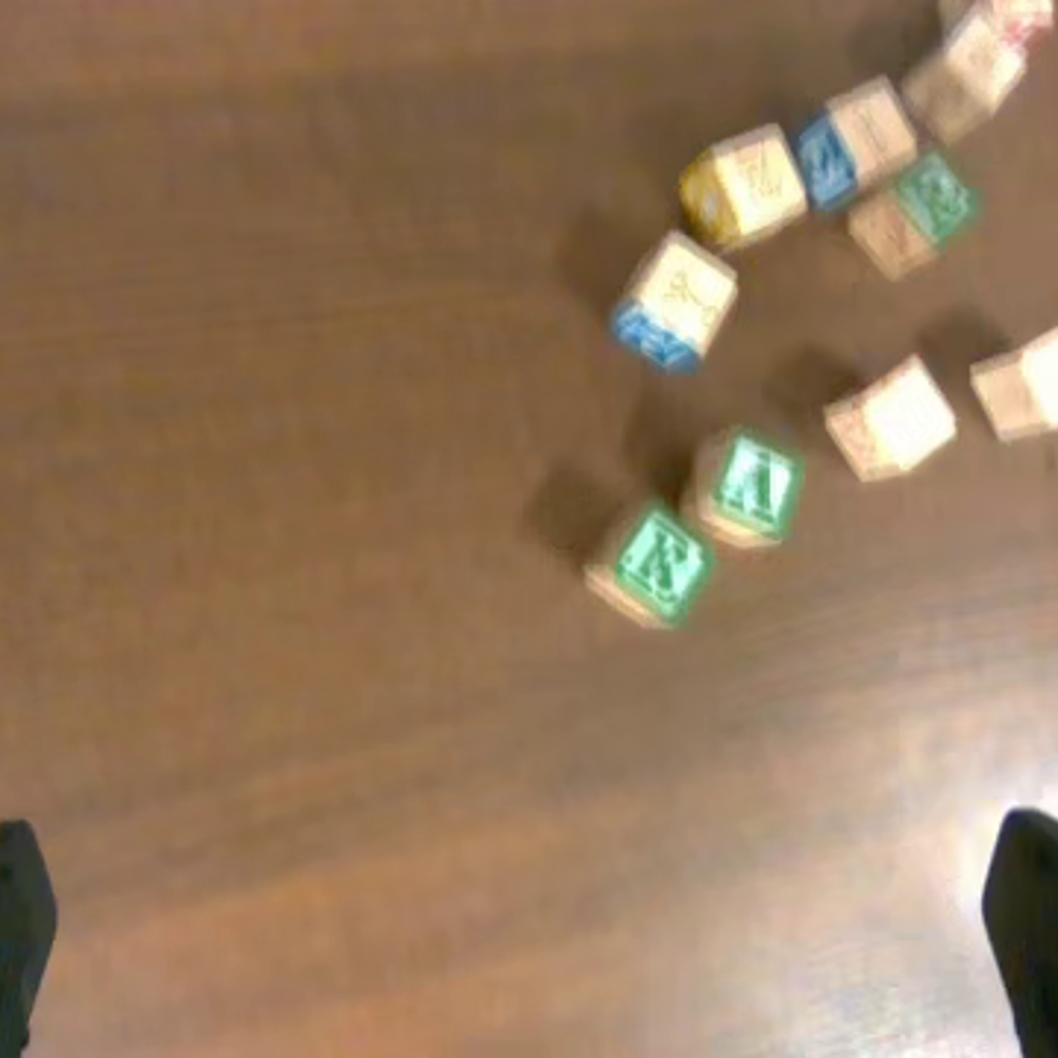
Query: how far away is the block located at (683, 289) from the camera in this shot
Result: 33.9 centimetres
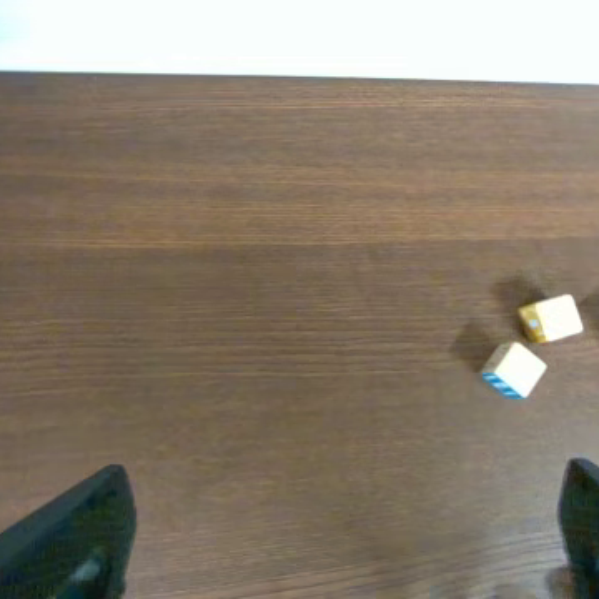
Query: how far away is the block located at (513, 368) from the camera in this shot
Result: 40.0 centimetres
